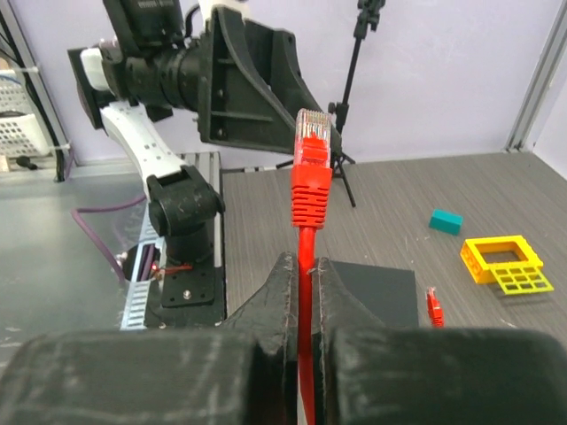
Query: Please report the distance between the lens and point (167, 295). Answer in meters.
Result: ~0.532 meters.
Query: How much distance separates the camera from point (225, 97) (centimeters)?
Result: ~30.0 centimeters.
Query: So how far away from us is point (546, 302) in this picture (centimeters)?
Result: ~51.4 centimeters.
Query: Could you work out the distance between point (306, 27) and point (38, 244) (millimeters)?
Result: ~578 millimeters.
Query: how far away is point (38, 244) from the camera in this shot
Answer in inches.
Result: ~24.7 inches.
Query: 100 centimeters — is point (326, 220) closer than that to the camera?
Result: Yes.
